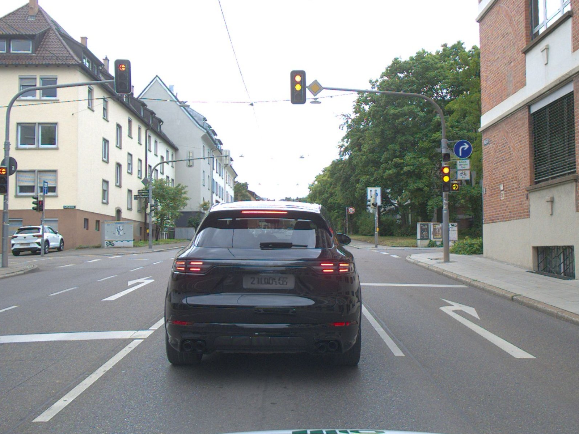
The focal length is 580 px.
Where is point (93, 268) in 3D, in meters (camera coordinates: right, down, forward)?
(-6.81, 1.69, 20.52)

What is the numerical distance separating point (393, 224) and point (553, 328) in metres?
53.6

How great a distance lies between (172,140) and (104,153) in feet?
86.7

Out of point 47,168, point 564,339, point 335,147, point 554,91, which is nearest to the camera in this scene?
point 564,339

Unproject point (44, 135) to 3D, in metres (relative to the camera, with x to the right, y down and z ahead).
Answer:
(-16.93, -5.37, 40.90)

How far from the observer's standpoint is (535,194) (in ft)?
51.4

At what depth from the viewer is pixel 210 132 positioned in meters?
80.0

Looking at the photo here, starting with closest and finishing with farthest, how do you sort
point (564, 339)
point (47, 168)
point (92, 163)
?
point (564, 339), point (47, 168), point (92, 163)

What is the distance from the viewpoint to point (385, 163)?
43.5 metres

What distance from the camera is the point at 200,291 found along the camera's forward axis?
5.39 meters

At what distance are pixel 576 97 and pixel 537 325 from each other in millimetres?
6882

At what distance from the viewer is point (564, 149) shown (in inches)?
560

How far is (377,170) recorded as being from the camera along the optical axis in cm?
4273

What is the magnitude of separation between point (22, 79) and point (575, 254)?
35.0 metres

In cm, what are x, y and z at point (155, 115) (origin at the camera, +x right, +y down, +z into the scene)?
(-1378, -1000, 6071)

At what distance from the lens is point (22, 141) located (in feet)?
127

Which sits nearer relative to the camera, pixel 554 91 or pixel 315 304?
pixel 315 304

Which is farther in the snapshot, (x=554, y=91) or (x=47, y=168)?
(x=47, y=168)

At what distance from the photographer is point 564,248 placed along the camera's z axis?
14416mm

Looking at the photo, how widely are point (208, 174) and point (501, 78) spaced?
58975 millimetres

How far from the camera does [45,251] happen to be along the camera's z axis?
30.8 metres

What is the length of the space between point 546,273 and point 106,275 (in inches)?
477

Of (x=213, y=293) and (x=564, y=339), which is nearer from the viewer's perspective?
(x=213, y=293)
